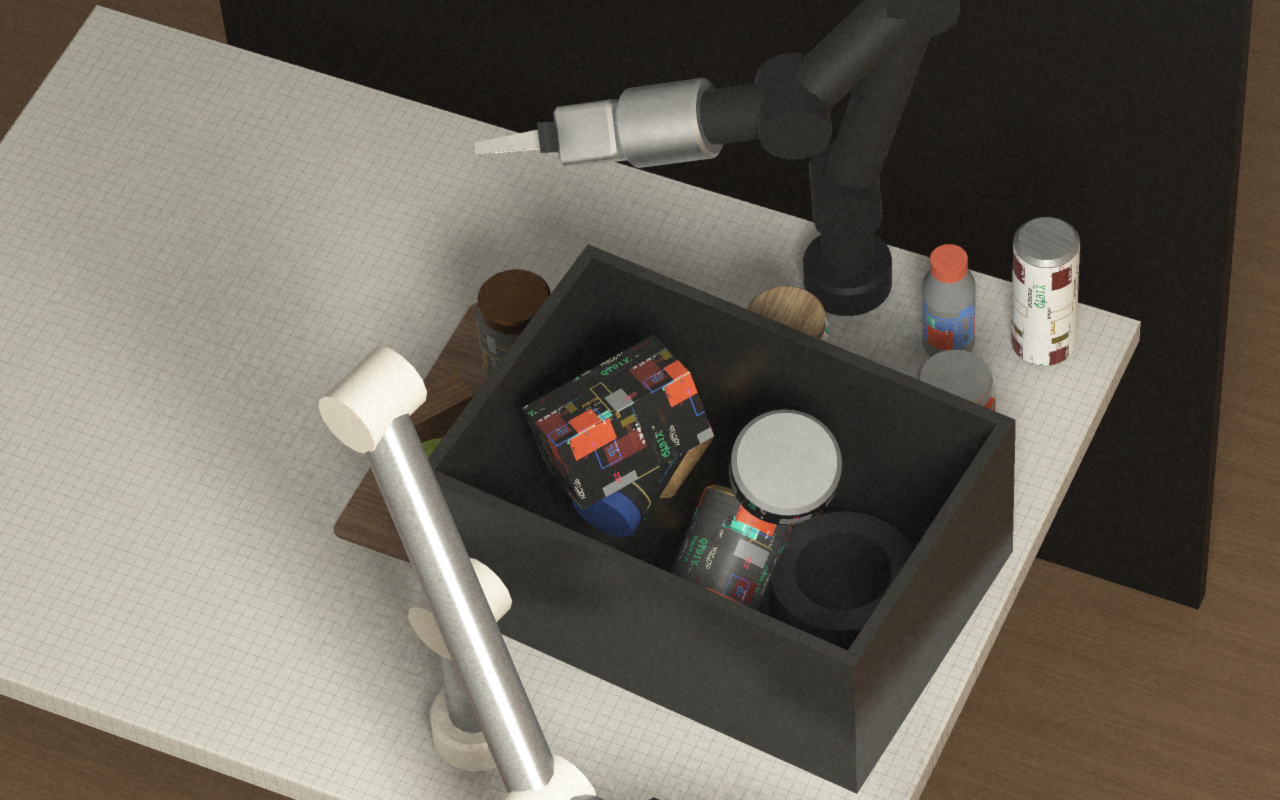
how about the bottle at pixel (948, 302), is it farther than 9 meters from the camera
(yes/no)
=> No.
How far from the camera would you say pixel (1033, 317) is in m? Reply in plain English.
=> The distance from the camera to pixel (1033, 317) is 3.60 meters.
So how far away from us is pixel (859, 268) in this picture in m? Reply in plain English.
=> The range from the camera to pixel (859, 268) is 3.67 meters.
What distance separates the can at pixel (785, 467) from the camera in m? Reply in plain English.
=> In this image, the depth of the can at pixel (785, 467) is roughly 3.40 meters.
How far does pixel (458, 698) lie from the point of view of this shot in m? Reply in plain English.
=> The estimated depth of pixel (458, 698) from the camera is 3.38 meters.
